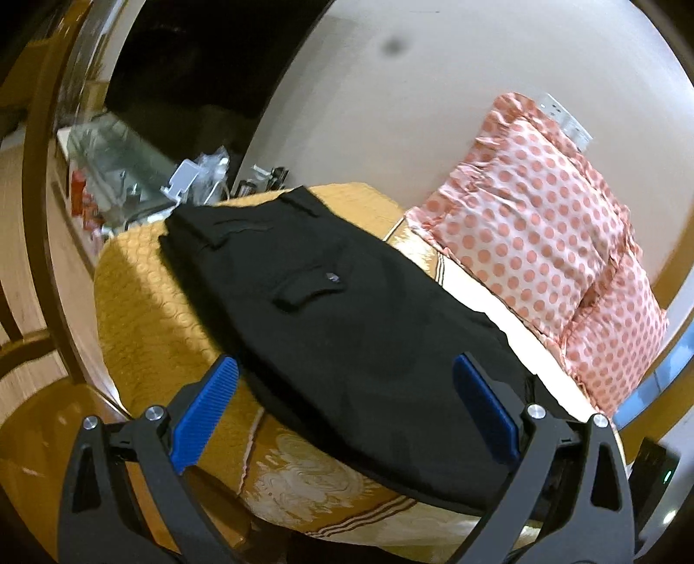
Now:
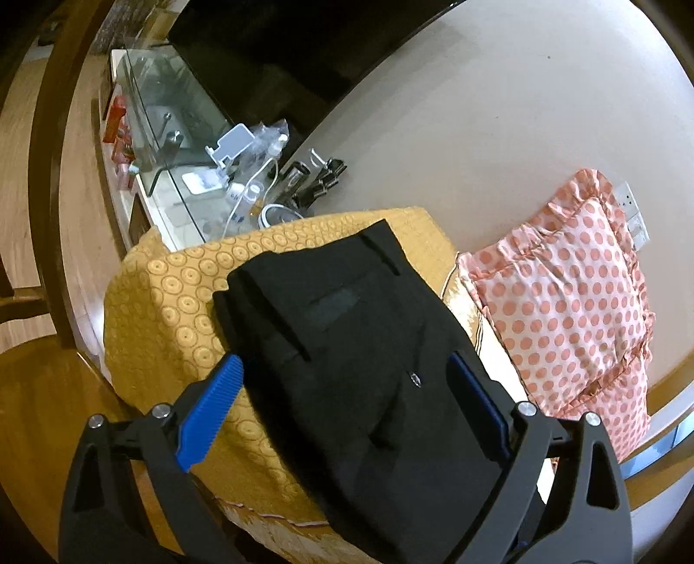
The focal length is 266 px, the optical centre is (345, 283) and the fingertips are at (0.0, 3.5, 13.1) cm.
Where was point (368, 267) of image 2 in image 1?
[282, 213]
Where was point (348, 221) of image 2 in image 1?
[270, 195]
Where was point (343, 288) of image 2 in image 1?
[256, 223]
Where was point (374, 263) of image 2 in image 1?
[289, 211]
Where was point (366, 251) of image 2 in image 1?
[281, 206]
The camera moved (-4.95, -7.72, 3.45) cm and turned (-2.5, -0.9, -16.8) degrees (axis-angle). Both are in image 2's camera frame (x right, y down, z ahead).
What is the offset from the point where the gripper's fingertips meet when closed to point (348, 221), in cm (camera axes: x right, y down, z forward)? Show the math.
Same point in image 1: (270, 195)
Lens distortion: too large to triangulate
Depth ≈ 25.9 cm
Right of the camera = (x − centre x) × depth / focal length = (348 − 345) × 25.9 / 266 = 0.3 cm
Down from the camera = (y − centre y) × depth / focal length = (221 − 283) × 25.9 / 266 = -6.0 cm
From the fingertips = (right, down, depth) − fingertips = (0.3, -6.0, 25.9) − (0.0, 3.5, 13.1) = (0.3, -9.5, 12.8) cm
If I closed now, would that point be between the fingertips? no
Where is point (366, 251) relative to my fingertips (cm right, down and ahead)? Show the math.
Same point in image 1: (281, 206)
Lens distortion: too large to triangulate
Depth ≈ 21.7 cm
Right of the camera = (x − centre x) × depth / focal length = (366 − 345) × 21.7 / 266 = 1.7 cm
Down from the camera = (y − centre y) × depth / focal length = (251 − 283) × 21.7 / 266 = -2.6 cm
From the fingertips = (right, down, depth) − fingertips = (1.7, -2.6, 21.7) − (0.0, 3.5, 13.1) = (1.7, -6.1, 8.6) cm
If I closed now, would that point be between the fingertips? no
